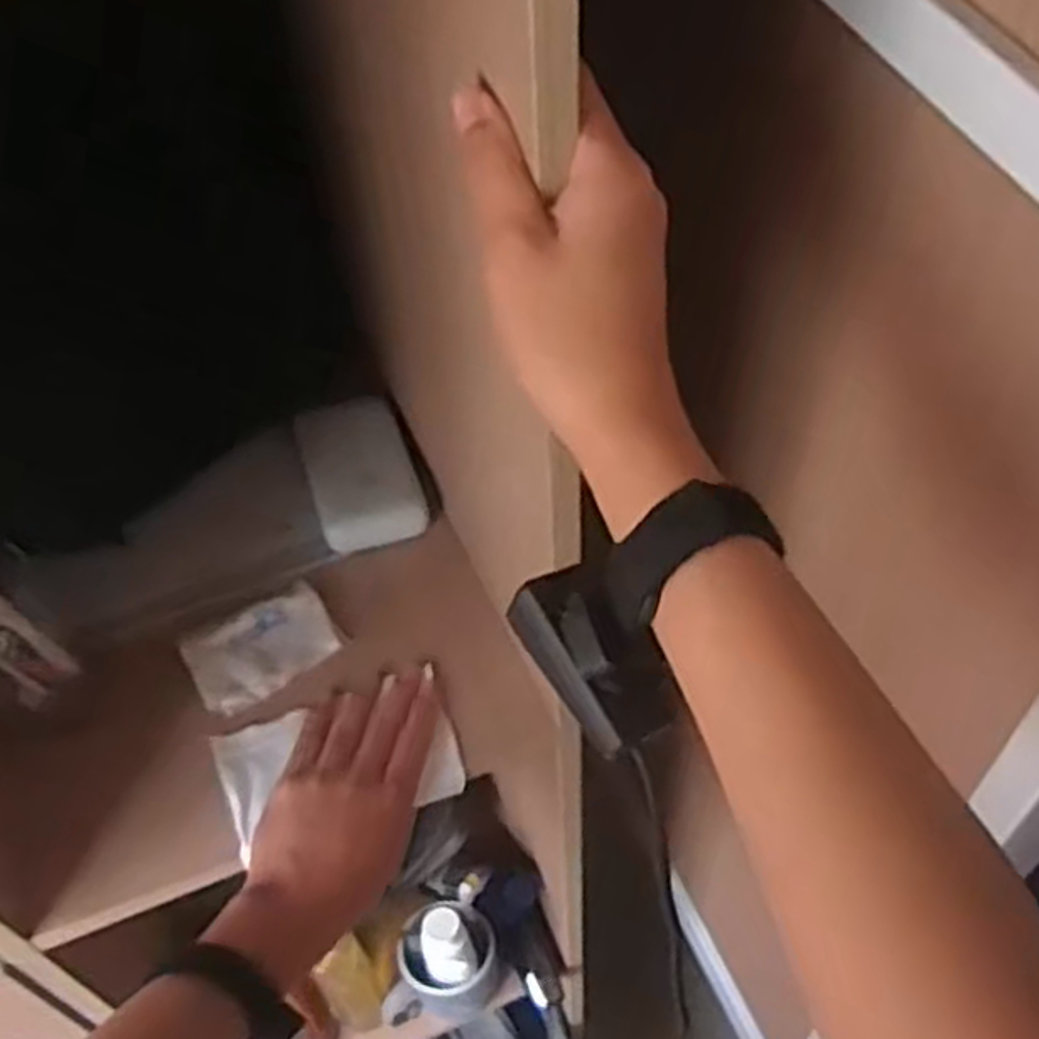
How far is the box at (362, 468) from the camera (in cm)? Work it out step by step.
Edge pixels: (343, 403), (384, 548)
Real size ≈ 10.6 cm
Size in pixels = √((384 - 343)² + (548 - 403)²) = 151 px
Focal length ≈ 1090 px
Depth = focal length × real size / size in pixels = 1090 × 10.6 / 151 = 76.5 cm
